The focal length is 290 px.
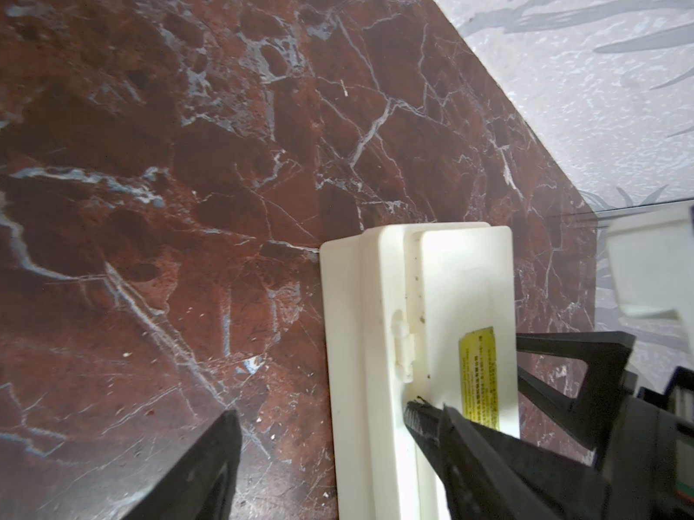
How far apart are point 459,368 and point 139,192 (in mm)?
187

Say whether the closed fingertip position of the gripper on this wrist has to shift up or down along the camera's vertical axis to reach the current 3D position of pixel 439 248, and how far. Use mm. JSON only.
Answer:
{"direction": "up", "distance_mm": 56}

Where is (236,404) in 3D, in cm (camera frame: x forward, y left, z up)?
(17.2, 6.6, -8.1)

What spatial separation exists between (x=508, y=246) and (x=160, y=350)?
20.4 centimetres

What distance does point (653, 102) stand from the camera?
0.432 meters

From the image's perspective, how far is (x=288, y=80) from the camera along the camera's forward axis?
0.661 ft

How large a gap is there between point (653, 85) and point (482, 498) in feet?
1.909

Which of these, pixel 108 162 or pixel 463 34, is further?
pixel 463 34

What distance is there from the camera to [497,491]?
2.49 inches

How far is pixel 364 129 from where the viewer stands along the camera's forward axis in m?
0.244

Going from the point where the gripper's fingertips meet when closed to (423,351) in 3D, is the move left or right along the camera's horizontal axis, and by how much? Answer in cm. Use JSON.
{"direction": "right", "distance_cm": 4.1}

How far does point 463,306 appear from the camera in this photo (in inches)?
6.28

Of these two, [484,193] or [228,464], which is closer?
[228,464]

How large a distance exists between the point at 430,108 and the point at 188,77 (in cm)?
23.0

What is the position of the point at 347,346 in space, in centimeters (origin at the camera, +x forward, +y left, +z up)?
(18.5, 0.0, -5.1)

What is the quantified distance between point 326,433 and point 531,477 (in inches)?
5.53

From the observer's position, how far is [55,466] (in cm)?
12.4

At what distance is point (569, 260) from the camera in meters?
0.552

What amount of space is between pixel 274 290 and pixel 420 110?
8.78 inches

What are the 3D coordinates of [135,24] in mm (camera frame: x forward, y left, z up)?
(147, 110, 114)

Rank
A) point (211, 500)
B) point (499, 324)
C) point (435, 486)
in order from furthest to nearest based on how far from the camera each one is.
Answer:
1. point (499, 324)
2. point (435, 486)
3. point (211, 500)

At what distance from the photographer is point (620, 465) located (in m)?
0.108

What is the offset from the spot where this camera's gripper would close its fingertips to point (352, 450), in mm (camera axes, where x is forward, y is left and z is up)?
(92, -6, -64)

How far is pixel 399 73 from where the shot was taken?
0.274 meters

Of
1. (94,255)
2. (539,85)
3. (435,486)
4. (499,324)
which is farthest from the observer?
(539,85)

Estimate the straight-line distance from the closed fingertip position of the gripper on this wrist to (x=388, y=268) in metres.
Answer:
0.075
